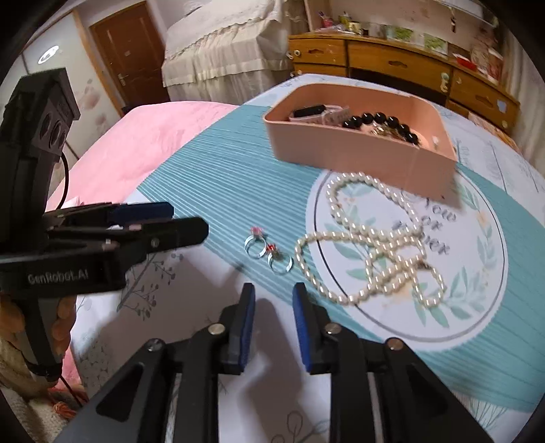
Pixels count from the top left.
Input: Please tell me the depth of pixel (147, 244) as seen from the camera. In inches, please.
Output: 3.7 inches
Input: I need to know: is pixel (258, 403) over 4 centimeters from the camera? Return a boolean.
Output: true
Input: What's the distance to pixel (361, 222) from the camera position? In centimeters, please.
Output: 14.9 centimeters
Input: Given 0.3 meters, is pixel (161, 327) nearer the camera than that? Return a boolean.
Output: true
